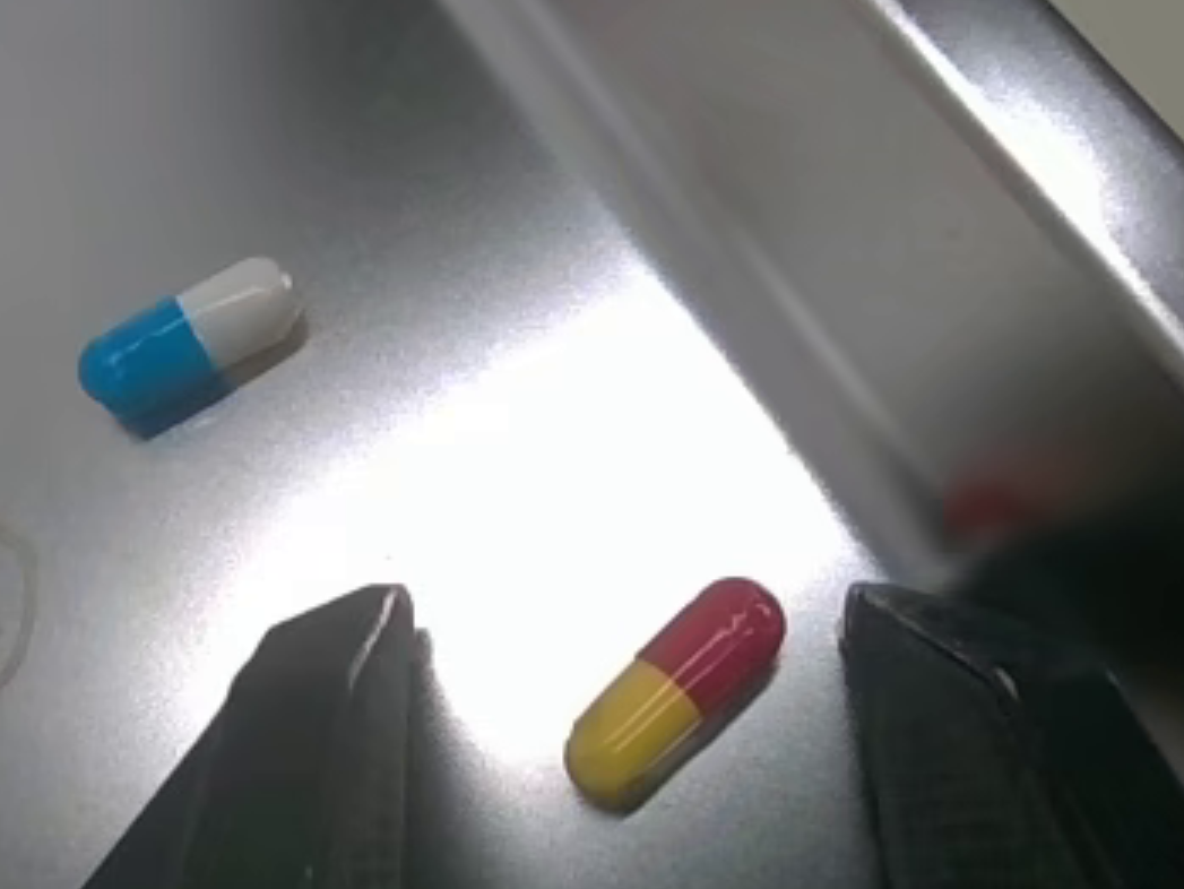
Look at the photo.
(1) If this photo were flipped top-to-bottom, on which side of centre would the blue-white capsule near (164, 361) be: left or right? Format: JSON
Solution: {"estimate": "left"}
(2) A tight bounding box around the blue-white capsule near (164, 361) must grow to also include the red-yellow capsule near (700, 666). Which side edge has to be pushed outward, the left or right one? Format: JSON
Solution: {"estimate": "right"}
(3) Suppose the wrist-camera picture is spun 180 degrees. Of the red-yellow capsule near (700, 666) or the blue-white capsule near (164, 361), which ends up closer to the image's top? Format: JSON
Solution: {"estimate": "the red-yellow capsule"}
